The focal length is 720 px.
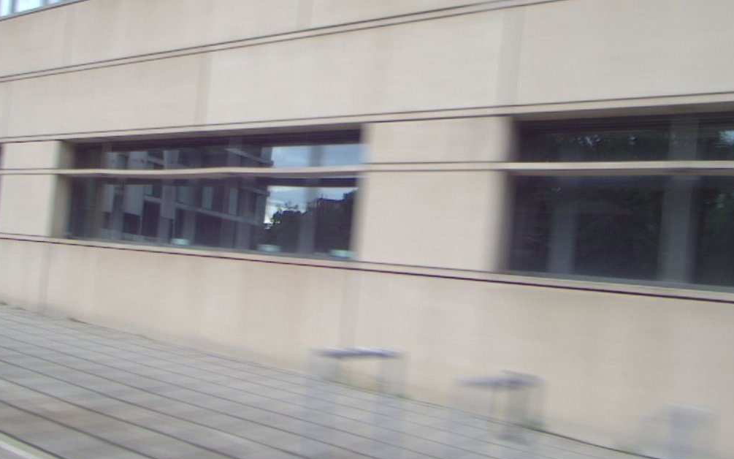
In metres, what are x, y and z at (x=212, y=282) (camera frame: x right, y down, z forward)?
(-2.27, 0.75, 10.40)

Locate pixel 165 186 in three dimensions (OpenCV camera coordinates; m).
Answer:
(-3.52, -0.73, 12.36)

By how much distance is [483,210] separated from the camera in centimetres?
831

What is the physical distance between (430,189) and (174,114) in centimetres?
467

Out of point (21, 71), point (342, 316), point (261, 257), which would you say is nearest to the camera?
point (342, 316)

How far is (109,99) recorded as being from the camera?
12111 mm

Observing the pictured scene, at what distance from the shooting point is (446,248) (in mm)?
8503

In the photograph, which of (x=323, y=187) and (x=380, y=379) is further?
(x=323, y=187)

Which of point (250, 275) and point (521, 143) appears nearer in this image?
point (521, 143)

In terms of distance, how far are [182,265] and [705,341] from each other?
704 centimetres

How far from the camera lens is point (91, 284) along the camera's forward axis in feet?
38.9

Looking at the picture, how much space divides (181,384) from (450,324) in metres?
3.13

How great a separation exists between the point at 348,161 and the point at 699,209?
4296 mm

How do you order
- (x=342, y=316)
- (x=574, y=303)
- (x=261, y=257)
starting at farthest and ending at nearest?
(x=261, y=257) → (x=342, y=316) → (x=574, y=303)

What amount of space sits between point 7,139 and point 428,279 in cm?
953

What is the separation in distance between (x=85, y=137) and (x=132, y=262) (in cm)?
256

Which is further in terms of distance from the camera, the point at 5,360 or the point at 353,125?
the point at 353,125

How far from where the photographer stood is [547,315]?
7.81m

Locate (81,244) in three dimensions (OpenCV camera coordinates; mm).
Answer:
(-4939, 243, 12103)

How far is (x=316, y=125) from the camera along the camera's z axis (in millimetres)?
9702

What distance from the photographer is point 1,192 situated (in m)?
13.6

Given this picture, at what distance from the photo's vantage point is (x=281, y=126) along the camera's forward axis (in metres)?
10.0

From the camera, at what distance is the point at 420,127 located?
8.89m
